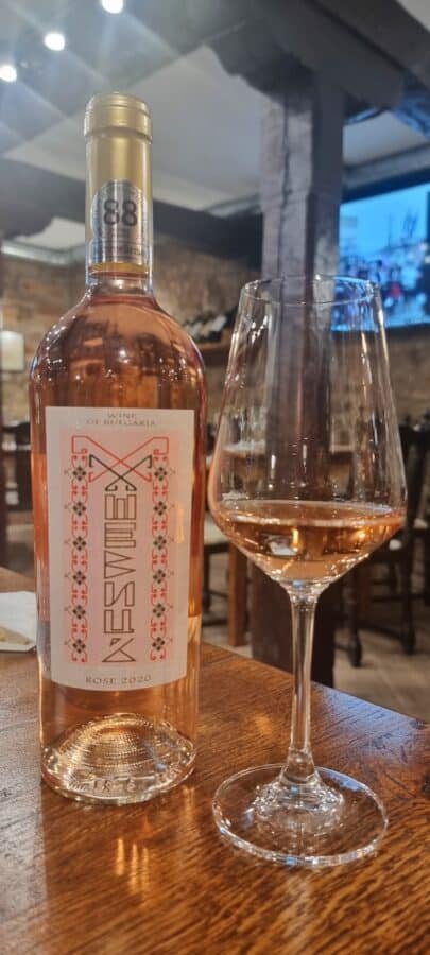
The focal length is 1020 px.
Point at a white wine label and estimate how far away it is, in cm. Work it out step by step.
Position in the image: (118, 545)
Edges: (118, 688), (120, 410)
Size in the image = sqrt((120 - 118)^2 + (688 - 410)^2) = 278 px
Physical size: about 11.6 cm
Depth = focal length * physical size / size in the image = 1020 * 11.6 / 278 = 42.6 cm
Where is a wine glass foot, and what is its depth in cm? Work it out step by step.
Position in the image: (298, 816)
Edges: (213, 808), (385, 827)
Size in the image = sqrt((385 - 213)^2 + (827 - 808)^2) = 173 px
Physical size: about 6.9 cm
Depth = focal length * physical size / size in the image = 1020 * 6.9 / 173 = 40.7 cm
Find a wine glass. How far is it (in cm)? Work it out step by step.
Position in the image: (306, 522)
Edges: (297, 862), (314, 276)
Size in the image = sqrt((314 - 297)^2 + (862 - 276)^2) = 586 px
Physical size: about 24.8 cm
Depth = focal length * physical size / size in the image = 1020 * 24.8 / 586 = 43.2 cm
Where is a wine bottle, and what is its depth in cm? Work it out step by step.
Position in the image: (120, 502)
Edges: (115, 93), (120, 799)
Size in the image = sqrt((120 - 115)^2 + (799 - 93)^2) = 706 px
Physical size: about 29.8 cm
Depth = focal length * physical size / size in the image = 1020 * 29.8 / 706 = 43.1 cm
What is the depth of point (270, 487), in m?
0.44
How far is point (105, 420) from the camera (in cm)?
41.3
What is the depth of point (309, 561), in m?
0.42
